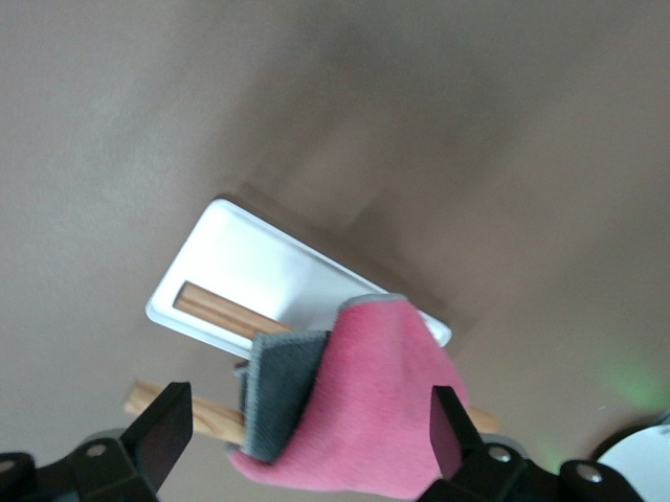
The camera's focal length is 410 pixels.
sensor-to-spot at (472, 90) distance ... 29.4 centimeters
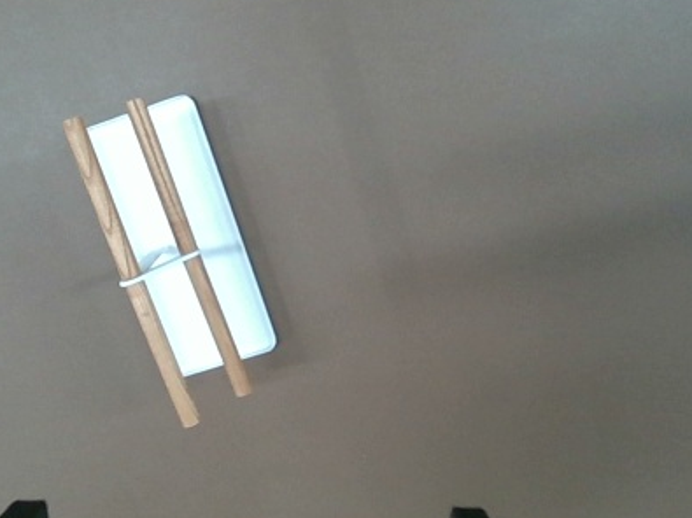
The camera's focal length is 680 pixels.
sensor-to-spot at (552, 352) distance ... 64.7 centimeters
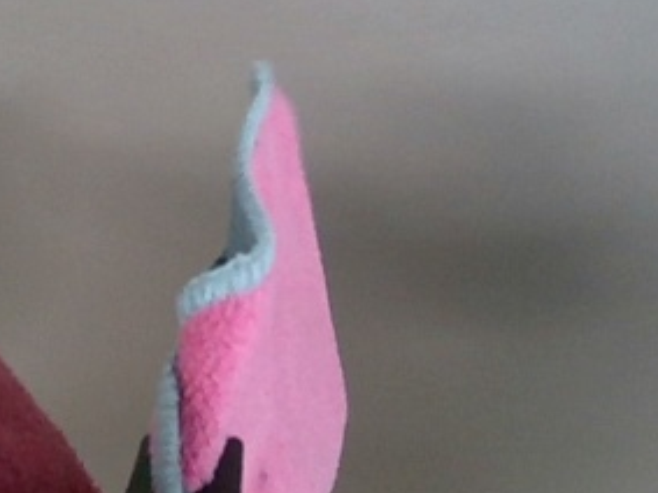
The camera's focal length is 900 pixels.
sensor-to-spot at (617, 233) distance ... 55.4 centimeters
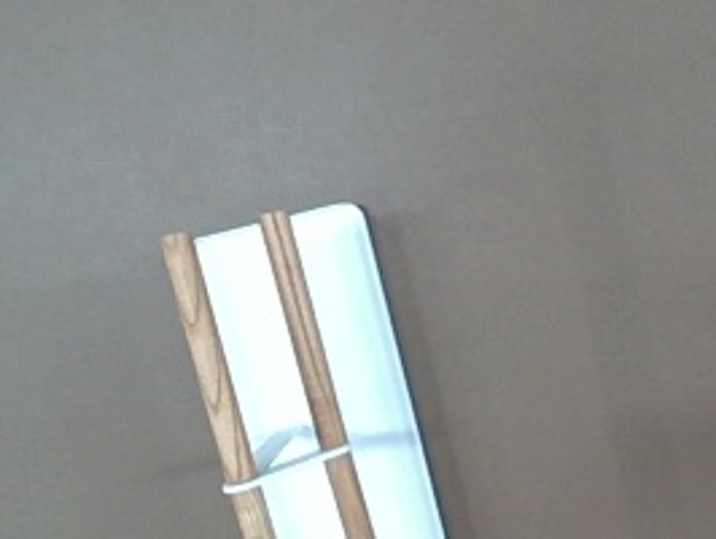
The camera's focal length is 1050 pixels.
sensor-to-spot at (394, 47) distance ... 59.9 centimeters
